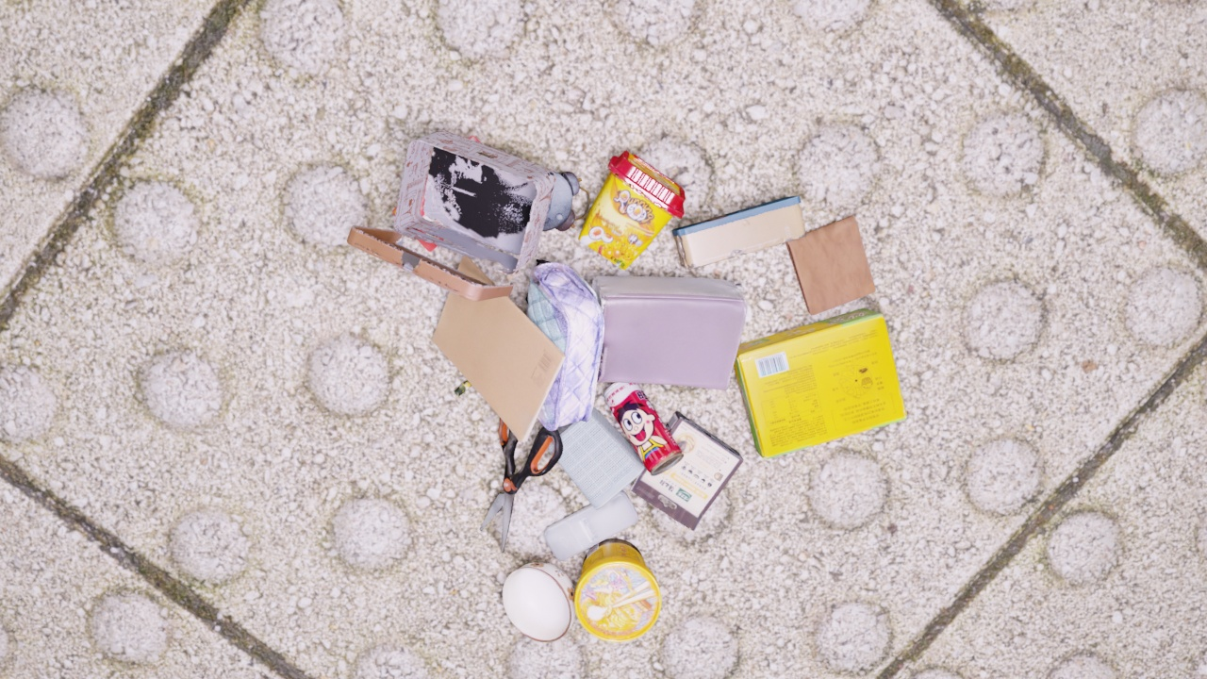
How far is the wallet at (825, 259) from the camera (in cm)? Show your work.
Endpoints: (819, 228), (844, 304)
True size: about 11.2 cm
Apparent size = sqrt((844 - 819)^2 + (304 - 228)^2) = 80 px
Focal length: about 870 px
Depth = focal length * true size / apparent size = 870 * 11.2 / 80 = 121.8 cm
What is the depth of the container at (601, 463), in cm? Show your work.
Endpoints: (569, 425), (621, 491)
True size: about 11.7 cm
Apparent size = sqrt((621 - 569)^2 + (491 - 425)^2) = 84 px
Depth = focal length * true size / apparent size = 870 * 11.7 / 84 = 121.2 cm
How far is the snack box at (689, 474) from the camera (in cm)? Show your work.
Endpoints: (709, 432), (658, 509)
True size: about 13.1 cm
Apparent size = sqrt((709 - 658)^2 + (509 - 432)^2) = 92 px
Depth = focal length * true size / apparent size = 870 * 13.1 / 92 = 123.9 cm
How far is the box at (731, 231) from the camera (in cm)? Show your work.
Endpoints: (678, 250), (802, 215)
True size: about 17.2 cm
Apparent size = sqrt((802 - 678)^2 + (250 - 215)^2) = 129 px
Depth = focal length * true size / apparent size = 870 * 17.2 / 129 = 116.0 cm
